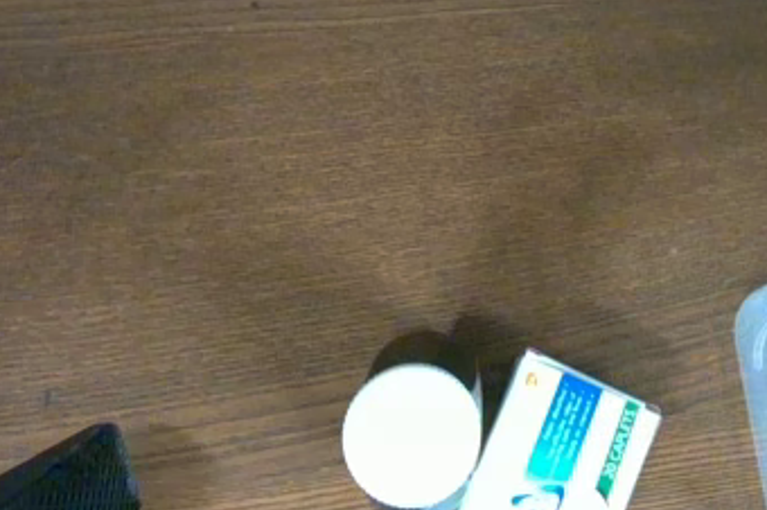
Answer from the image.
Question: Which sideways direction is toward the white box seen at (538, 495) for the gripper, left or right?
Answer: Right

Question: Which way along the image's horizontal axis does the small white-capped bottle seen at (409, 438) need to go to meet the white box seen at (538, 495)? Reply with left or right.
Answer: Right

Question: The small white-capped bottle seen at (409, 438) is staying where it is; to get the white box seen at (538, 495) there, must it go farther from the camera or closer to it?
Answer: Closer

